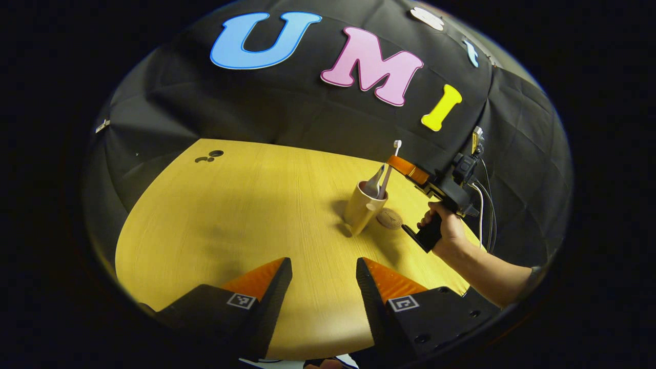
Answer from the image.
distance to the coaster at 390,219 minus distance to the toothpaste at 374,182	99 millimetres.
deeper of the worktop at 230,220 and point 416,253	Point 416,253.
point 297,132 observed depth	585 millimetres.
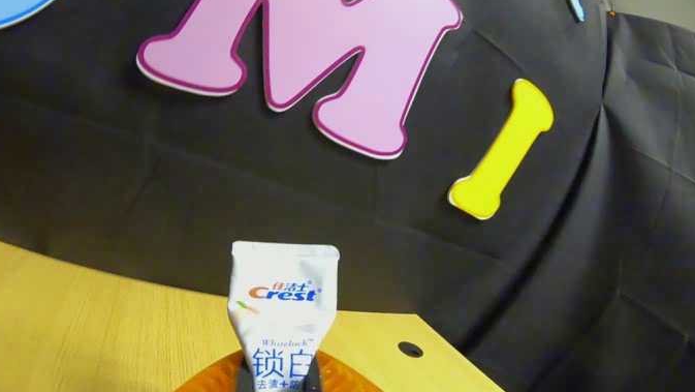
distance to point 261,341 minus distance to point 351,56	-256 millimetres.
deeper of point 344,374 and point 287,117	Point 287,117.
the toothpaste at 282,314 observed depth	120 millimetres.
